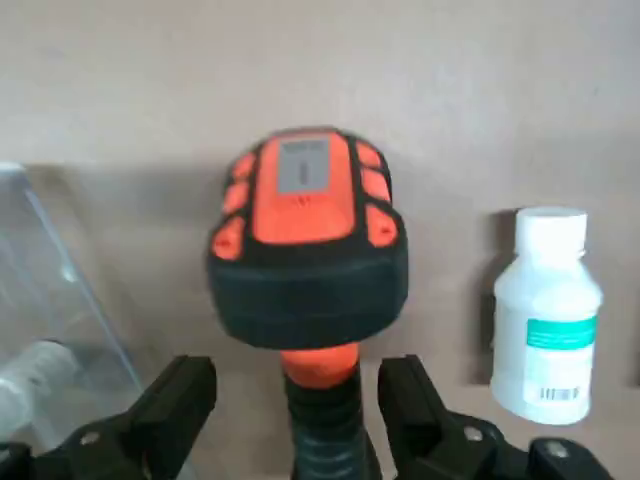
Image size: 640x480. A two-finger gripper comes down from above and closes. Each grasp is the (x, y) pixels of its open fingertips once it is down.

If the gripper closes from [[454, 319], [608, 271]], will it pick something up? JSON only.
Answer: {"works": true}

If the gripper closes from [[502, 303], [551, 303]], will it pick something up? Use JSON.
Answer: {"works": false, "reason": "too_narrow"}

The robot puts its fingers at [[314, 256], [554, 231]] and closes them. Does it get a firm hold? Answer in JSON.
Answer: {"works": false, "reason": "finger_hits_object"}

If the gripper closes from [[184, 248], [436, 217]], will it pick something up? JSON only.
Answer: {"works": true}

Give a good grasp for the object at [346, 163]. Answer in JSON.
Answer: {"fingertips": [[188, 235], [430, 214]]}

